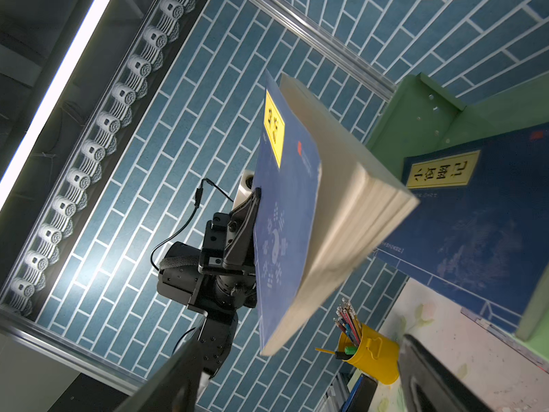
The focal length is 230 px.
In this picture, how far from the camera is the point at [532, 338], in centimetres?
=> 10.7 cm.
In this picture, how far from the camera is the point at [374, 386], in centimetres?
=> 51.9 cm.
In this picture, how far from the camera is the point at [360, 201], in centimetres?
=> 8.3 cm.
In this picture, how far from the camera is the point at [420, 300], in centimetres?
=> 53.1 cm.
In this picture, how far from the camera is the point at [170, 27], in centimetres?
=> 64.7 cm.
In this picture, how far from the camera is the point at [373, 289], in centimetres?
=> 66.9 cm.
